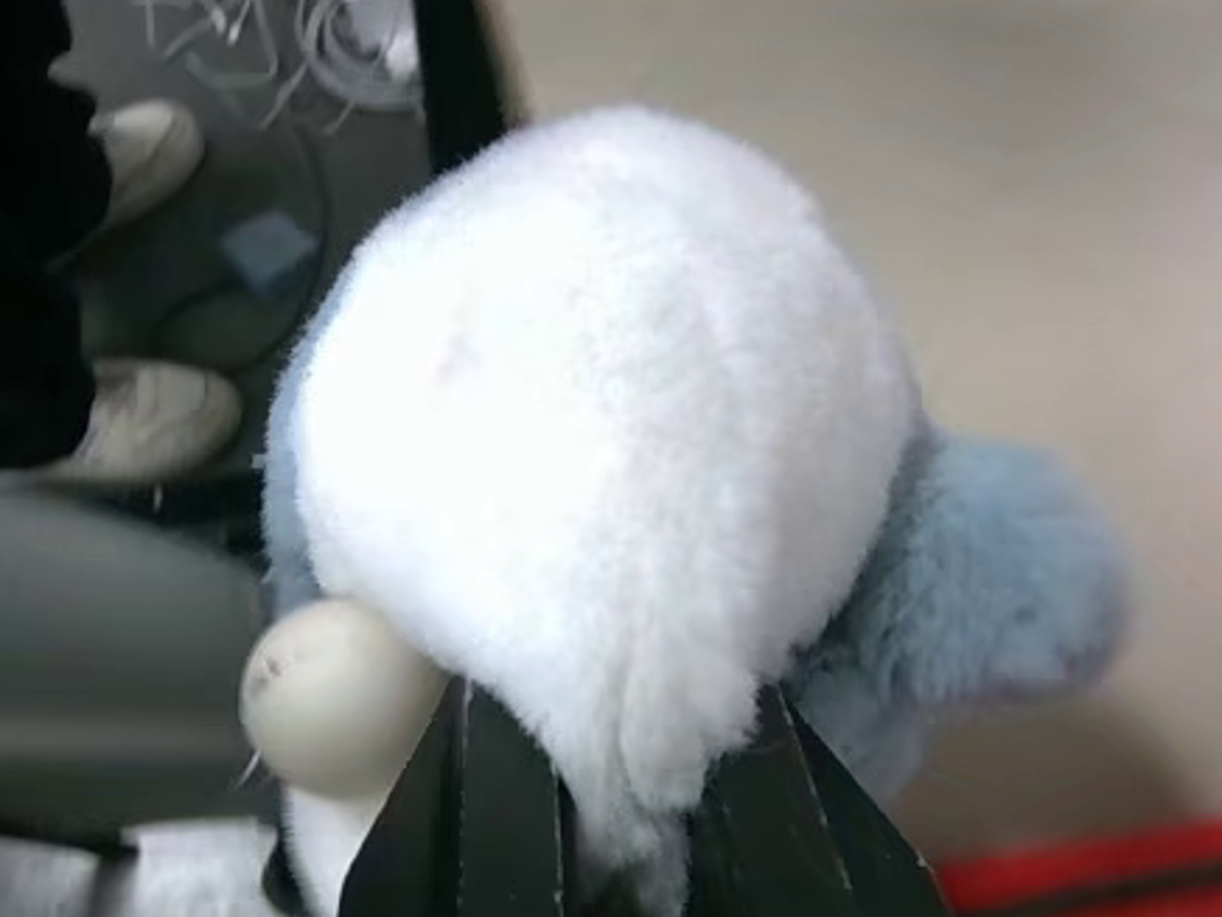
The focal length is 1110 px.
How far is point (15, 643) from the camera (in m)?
0.297
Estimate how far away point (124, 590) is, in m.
0.330
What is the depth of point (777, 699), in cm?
7.7
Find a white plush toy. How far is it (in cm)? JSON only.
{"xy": [601, 433], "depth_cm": 7.2}
